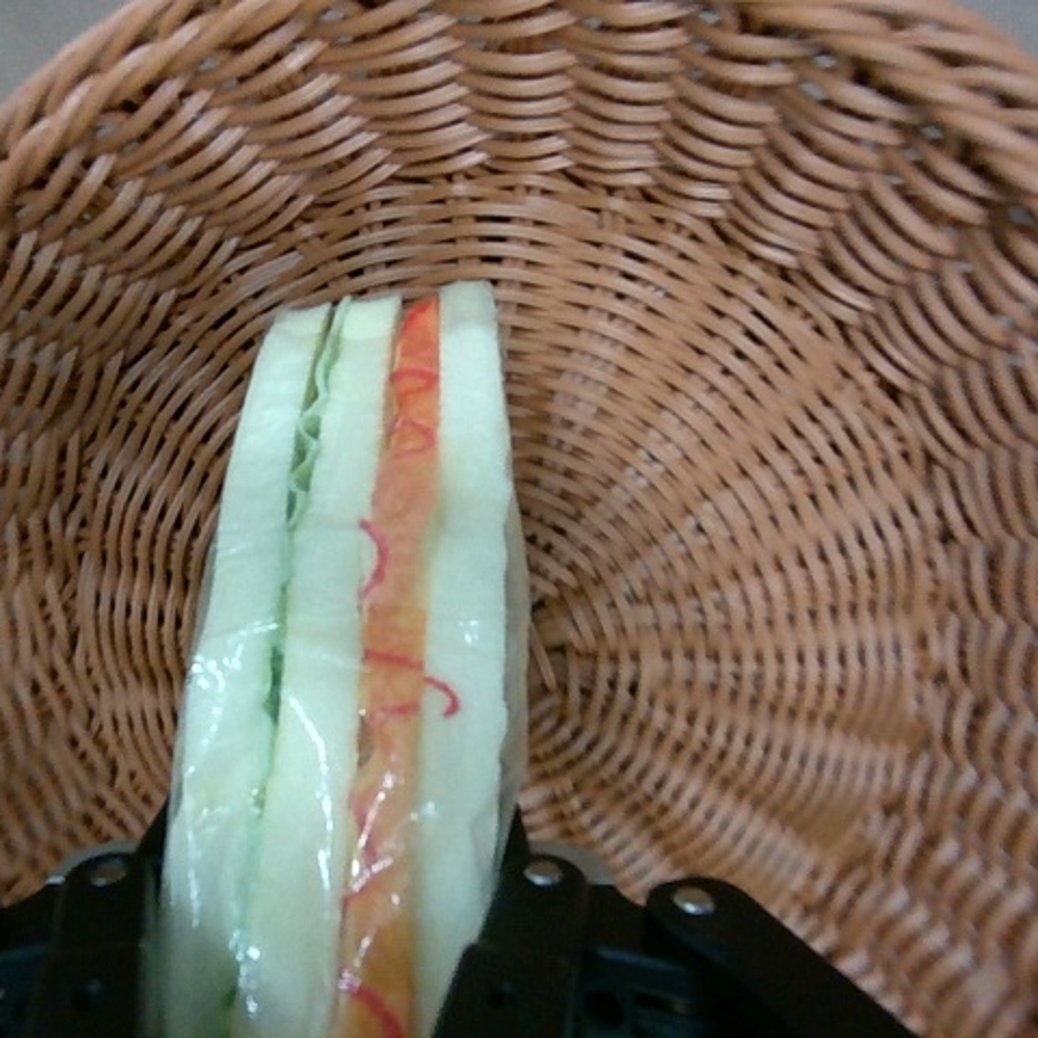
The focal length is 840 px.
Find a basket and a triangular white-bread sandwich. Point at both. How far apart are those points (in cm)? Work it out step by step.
Basket: pixel (786, 238), depth ≈ 17.4 cm
Triangular white-bread sandwich: pixel (349, 766), depth ≈ 11.7 cm
Offset in the image plane ≈ 12.8 cm
Depth offset = 17.4 − 11.7 = 5.7 cm
Straight-line distance = √(offset in the image plane² + depth offset²) = √(12.8² + 5.7²) = 14.0 cm
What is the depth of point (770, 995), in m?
0.090
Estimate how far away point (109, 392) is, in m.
0.208
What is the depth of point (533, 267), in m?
0.188
